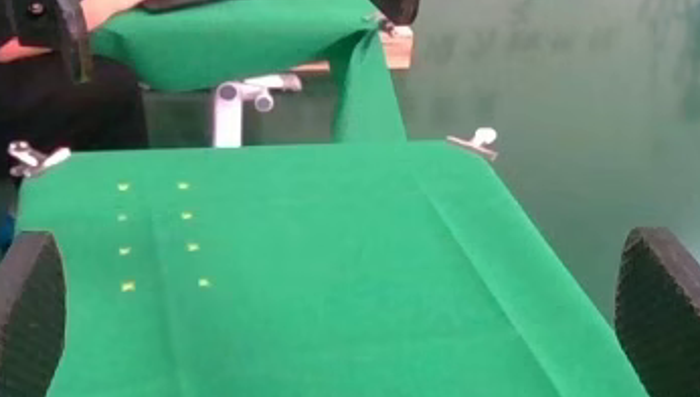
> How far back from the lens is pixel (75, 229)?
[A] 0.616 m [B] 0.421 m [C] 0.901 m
C
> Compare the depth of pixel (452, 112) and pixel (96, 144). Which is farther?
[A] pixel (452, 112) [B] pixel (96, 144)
A
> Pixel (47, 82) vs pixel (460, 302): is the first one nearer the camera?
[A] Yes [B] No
B
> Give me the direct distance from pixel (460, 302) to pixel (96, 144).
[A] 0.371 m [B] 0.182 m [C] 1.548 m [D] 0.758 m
D
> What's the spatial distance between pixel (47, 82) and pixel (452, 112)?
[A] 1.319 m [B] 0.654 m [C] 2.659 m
A
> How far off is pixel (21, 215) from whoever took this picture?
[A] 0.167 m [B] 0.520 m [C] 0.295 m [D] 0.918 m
D
